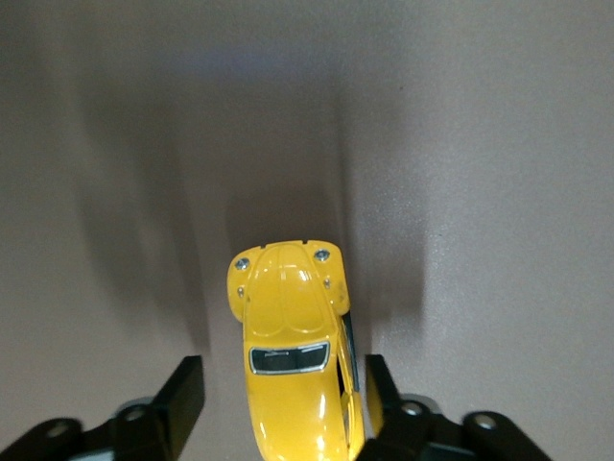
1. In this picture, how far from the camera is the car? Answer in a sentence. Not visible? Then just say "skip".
In this image, the depth of the car is roughly 127mm.
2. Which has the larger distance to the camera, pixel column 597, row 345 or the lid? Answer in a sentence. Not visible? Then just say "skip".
skip
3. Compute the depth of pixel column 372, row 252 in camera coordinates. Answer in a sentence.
The distance between the lens and pixel column 372, row 252 is 154mm.
